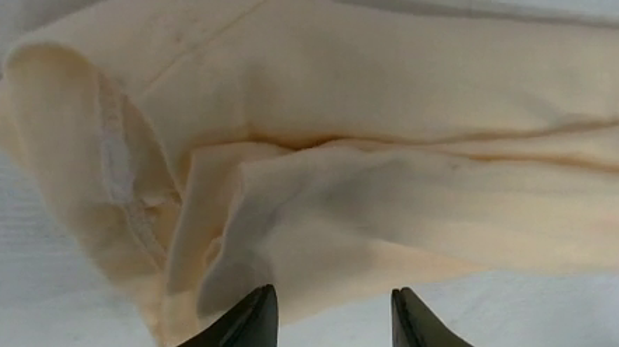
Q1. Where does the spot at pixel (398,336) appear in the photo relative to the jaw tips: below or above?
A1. below

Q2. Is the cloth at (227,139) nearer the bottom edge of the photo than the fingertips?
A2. no

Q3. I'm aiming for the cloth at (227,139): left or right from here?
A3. left

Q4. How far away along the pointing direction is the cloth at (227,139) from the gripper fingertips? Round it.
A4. 0.01 m

